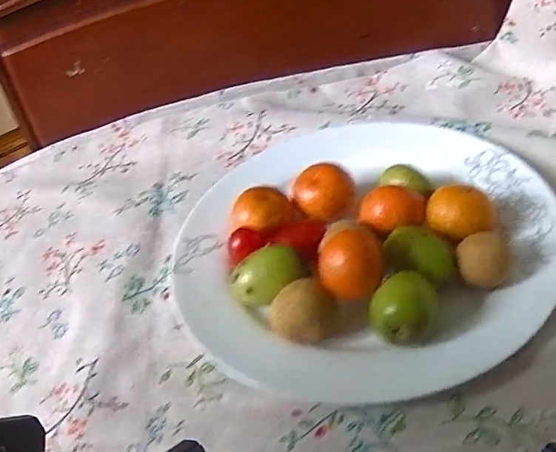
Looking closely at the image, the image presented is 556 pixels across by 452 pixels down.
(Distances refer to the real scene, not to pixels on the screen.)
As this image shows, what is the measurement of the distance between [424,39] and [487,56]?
5.4cm

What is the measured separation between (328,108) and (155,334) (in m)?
0.22

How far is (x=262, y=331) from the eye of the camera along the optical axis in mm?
251

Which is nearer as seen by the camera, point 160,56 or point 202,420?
point 202,420

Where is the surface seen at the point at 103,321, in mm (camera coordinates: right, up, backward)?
(-97, -49, -293)

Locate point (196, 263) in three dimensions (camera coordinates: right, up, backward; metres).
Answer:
(-0.043, -0.019, -0.292)

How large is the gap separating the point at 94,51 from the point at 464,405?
1.213 feet

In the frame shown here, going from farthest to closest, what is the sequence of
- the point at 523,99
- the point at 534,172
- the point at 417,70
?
the point at 417,70 → the point at 523,99 → the point at 534,172

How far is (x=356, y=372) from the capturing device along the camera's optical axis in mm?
221

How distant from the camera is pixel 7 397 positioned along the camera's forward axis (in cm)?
27.1

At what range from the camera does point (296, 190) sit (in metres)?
0.30

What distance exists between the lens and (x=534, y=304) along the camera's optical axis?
0.735 ft

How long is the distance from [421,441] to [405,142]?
0.20 m

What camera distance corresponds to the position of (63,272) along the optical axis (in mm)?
339

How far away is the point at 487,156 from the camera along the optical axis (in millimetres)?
310

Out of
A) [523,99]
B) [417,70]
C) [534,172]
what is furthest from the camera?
[417,70]

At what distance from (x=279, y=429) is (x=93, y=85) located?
1.080ft

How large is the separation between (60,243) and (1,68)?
17.7 centimetres

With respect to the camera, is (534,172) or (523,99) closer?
(534,172)

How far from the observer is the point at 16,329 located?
1.017ft

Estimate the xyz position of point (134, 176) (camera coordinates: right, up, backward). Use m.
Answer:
(-0.107, 0.038, -0.401)

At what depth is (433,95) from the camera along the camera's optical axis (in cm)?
39.3

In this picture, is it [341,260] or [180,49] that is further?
[180,49]
